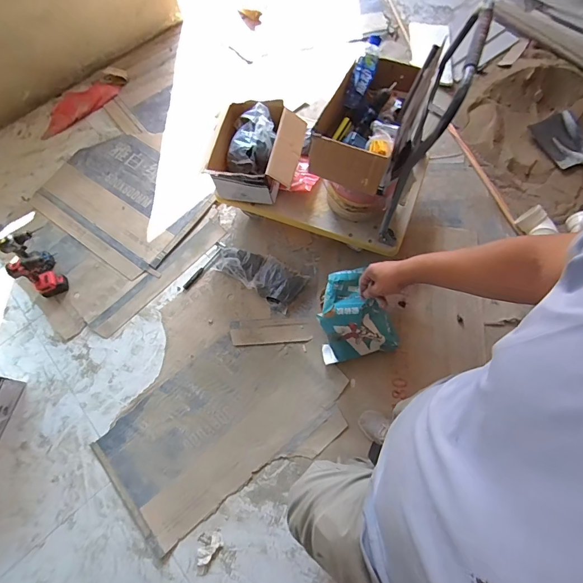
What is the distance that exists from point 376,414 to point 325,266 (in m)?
0.651

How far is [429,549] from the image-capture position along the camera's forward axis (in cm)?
28.2

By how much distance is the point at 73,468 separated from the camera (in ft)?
4.621

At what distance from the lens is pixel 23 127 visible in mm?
2021

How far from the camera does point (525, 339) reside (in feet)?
0.923

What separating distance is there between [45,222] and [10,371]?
0.696 meters

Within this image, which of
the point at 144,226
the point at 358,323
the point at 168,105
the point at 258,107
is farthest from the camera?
the point at 168,105

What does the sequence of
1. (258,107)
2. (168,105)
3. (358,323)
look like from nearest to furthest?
(358,323)
(258,107)
(168,105)

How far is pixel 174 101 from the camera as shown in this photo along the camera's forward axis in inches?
78.11

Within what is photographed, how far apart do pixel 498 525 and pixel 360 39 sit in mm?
2460

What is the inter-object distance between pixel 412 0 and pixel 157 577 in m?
3.060

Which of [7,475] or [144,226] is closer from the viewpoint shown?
[7,475]

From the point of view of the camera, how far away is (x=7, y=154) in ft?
6.409

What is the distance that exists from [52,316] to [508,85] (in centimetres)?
246.6

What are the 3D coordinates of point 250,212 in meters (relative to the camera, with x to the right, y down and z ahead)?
(-0.181, -0.346, 1.623)

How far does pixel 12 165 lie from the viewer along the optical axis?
1.922 meters

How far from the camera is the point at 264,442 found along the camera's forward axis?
141.4 cm

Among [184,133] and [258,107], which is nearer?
[258,107]

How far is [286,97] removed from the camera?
231.2cm

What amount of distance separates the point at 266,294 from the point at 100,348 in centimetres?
73.7

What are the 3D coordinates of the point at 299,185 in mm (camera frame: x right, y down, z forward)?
(34, -445, 1546)

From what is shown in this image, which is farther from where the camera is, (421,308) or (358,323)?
(421,308)

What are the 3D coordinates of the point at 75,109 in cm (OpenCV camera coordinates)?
(-114.6, -96.6, 195.3)
